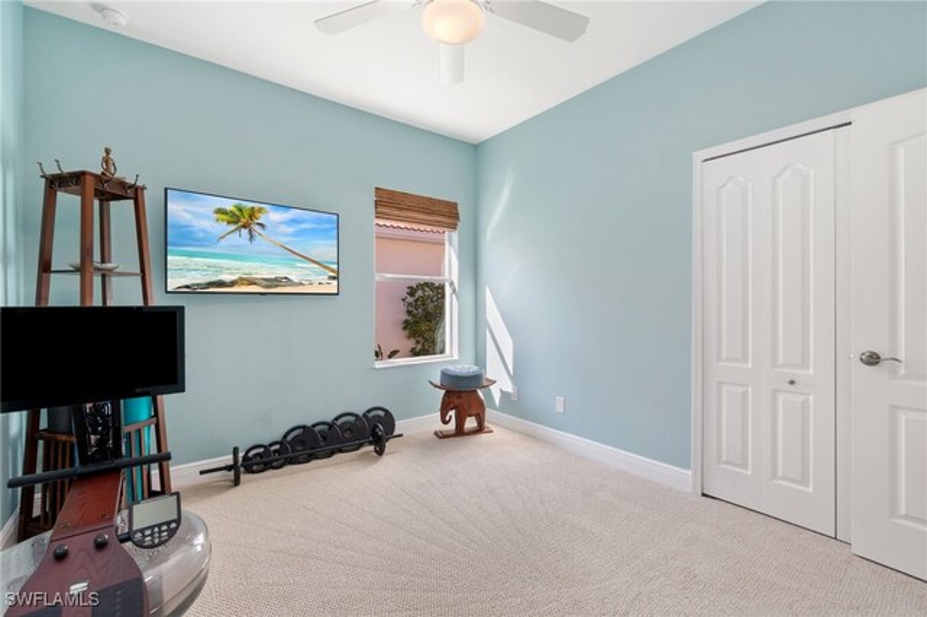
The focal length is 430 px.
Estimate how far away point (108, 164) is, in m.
2.264
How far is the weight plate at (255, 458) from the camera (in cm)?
301.6
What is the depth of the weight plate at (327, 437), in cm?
332.6
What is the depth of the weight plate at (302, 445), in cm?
320.1
